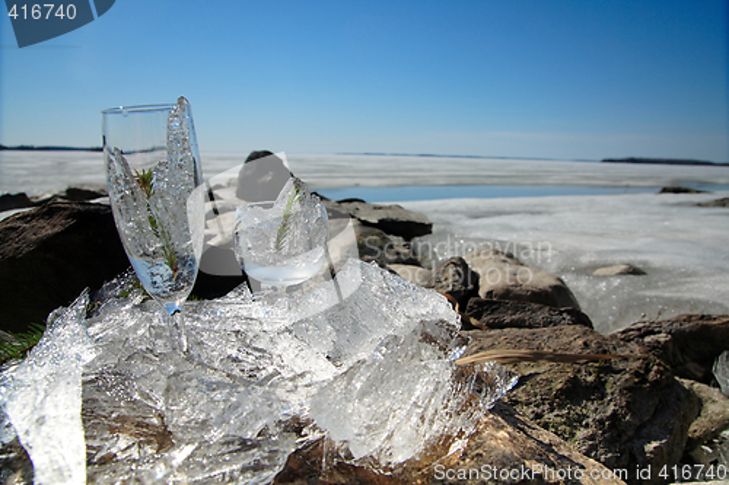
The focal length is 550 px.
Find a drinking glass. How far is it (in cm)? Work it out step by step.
Position in the image: (158, 200)
Endpoints: (143, 107), (184, 351)
Apparent size = sqrt((184 - 143)**2 + (351 - 107)**2) = 247 px
True size ~ 19.4 cm
Distance from the camera = focal length * true size / apparent size = 550 * 19.4 / 247 = 43.2 cm
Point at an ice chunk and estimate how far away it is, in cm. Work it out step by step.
Position in the image: (276, 382)
Endpoints: (13, 404), (512, 377)
Apparent size = sqrt((512 - 13)**2 + (404 - 377)**2) = 500 px
True size ~ 32.9 cm
Distance from the camera = focal length * true size / apparent size = 550 * 32.9 / 500 = 36.2 cm
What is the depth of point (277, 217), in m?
0.560
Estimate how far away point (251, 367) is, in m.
0.415
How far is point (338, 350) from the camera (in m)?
0.433
